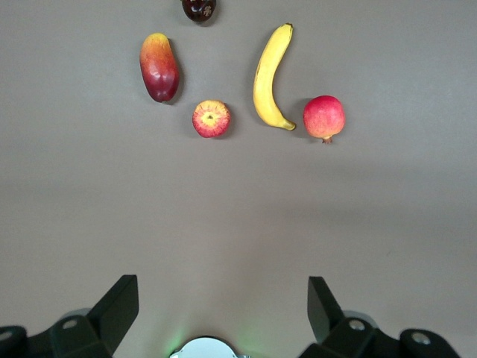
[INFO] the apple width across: 69 mm
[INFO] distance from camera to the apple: 523 mm
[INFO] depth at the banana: 527 mm
